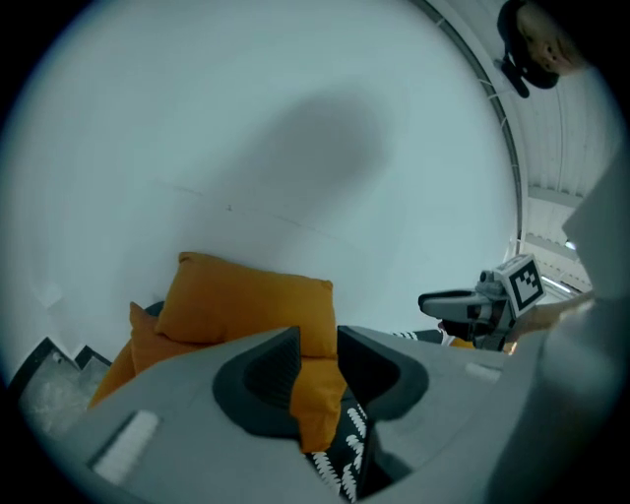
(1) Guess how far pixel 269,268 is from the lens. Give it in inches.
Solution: Maybe 13.2 inches.
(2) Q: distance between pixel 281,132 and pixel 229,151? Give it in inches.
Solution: ~4.5 inches
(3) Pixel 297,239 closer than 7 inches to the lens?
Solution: no
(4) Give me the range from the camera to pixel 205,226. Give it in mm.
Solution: About 268 millimetres from the camera.
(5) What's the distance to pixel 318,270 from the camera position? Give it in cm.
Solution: About 37.7 centimetres from the camera.
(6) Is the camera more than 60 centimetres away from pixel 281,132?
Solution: no
